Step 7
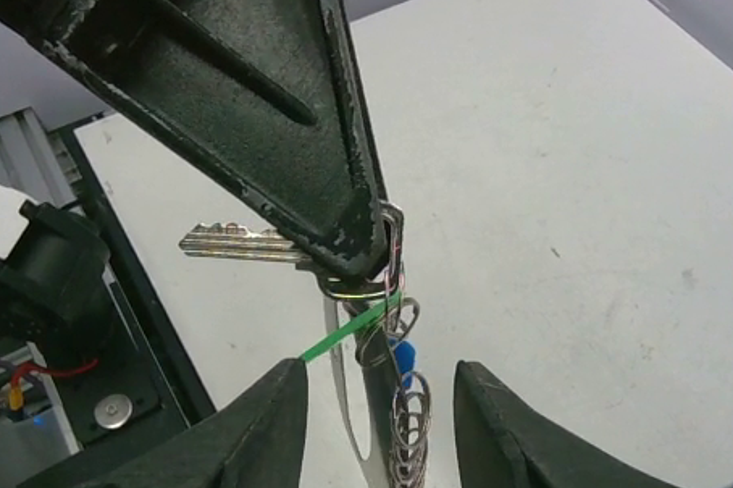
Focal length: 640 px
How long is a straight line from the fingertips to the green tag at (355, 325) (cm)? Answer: Around 1.3 cm
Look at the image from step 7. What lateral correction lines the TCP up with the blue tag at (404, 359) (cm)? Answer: Right by 0.6 cm
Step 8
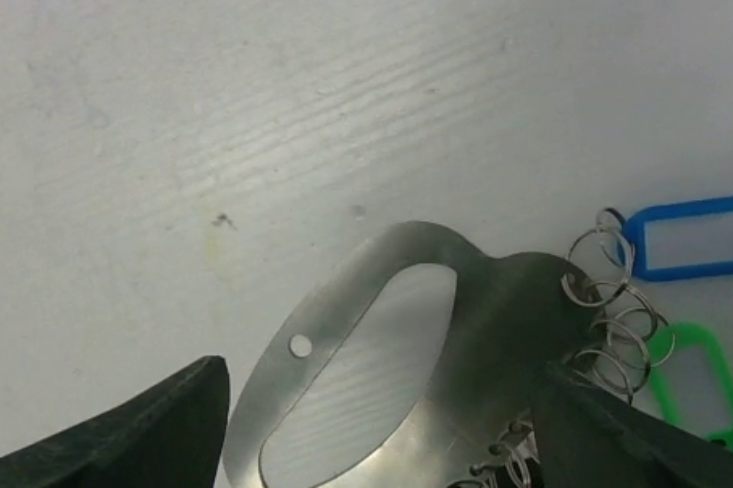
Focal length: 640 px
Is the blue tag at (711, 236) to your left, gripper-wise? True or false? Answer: False
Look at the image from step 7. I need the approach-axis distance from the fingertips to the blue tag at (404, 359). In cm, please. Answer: Around 1.0 cm
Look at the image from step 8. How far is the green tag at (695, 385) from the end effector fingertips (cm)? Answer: Around 10.3 cm
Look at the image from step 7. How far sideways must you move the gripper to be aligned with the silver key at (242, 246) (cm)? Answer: Left by 3.2 cm
